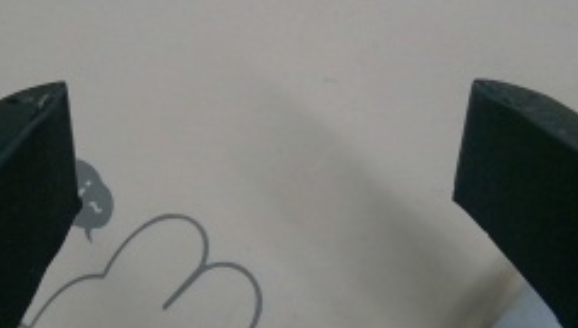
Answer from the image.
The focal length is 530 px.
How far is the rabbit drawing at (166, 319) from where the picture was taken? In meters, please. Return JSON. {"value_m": 0.14}
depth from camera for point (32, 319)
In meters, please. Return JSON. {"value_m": 0.15}
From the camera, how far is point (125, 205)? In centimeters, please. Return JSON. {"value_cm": 16}
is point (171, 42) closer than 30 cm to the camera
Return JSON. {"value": true}
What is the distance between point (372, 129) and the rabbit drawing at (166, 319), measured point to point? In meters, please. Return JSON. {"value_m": 0.08}
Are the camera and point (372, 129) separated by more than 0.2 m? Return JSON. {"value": false}
